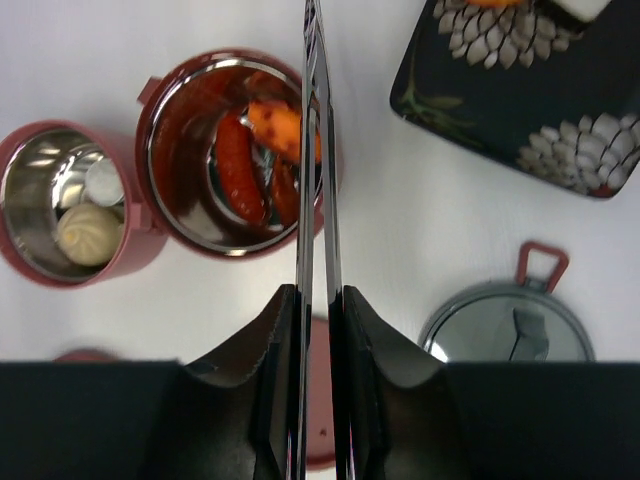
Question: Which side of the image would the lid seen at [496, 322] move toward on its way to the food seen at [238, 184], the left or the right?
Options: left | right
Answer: left

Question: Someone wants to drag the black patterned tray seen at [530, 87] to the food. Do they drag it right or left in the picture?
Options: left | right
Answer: left

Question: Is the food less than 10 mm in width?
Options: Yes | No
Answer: No

